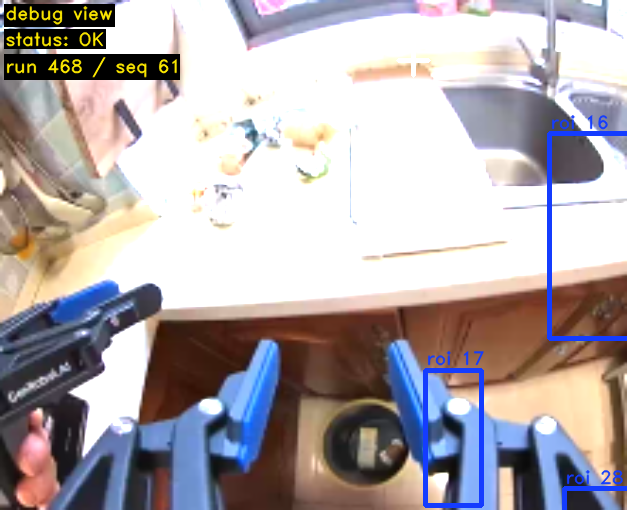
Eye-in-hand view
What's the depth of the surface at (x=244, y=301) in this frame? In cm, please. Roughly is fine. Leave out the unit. 34
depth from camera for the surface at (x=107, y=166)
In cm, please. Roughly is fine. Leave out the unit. 38
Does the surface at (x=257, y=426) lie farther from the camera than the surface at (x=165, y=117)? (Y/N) N
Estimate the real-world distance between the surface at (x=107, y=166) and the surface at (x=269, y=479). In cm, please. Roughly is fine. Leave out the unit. 81
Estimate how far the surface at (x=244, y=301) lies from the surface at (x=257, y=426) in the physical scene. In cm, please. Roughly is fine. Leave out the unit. 26
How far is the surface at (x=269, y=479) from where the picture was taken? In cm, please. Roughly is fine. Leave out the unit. 66
